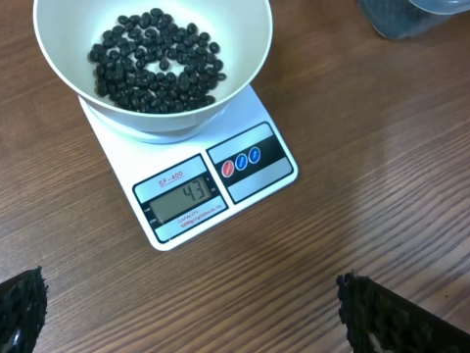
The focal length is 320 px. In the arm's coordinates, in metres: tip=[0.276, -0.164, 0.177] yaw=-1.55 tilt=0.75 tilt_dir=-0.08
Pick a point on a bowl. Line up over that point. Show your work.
Bowl: pixel (72, 21)
Spot straight below the gripper: (179, 278)
Error right in the image ≈ -0.092 m
Error up in the image ≈ 0.194 m
Image right, in the arm's axes = (cos(yaw), sin(yaw)) = (cos(-1.55), sin(-1.55)) = (0.021, -1.000)
Image up, in the arm's axes = (-sin(yaw), cos(yaw)) = (1.000, 0.021)
Move = error right × image right + error up × image up = -0.092 × (0.021, -1.000) + 0.194 × (1.000, 0.021) = (0.192, 0.096) m
Target = tip + move = (0.276, -0.164) + (0.192, 0.096) = (0.468, -0.068) m
Length of the move = √(0.192² + 0.096²) = 0.215 m
Already lined up (within 0.02 m)? 0.215 ≥ 0.02, so no
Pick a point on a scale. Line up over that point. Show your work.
Scale: pixel (198, 172)
Spot straight below the gripper: (179, 278)
Error right in the image ≈ 0.014 m
Error up in the image ≈ 0.090 m
Image right, in the arm's axes = (cos(yaw), sin(yaw)) = (cos(-1.55), sin(-1.55)) = (0.021, -1.000)
Image up, in the arm's axes = (-sin(yaw), cos(yaw)) = (1.000, 0.021)
Move = error right × image right + error up × image up = 0.014 × (0.021, -1.000) + 0.090 × (1.000, 0.021) = (0.090, -0.012) m
Target = tip + move = (0.276, -0.164) + (0.090, -0.012) = (0.366, -0.176) m
Length of the move = √(0.090² + (-0.012)²) = 0.091 m
Already lined up (within 0.02 m)? 0.091 ≥ 0.02, so no
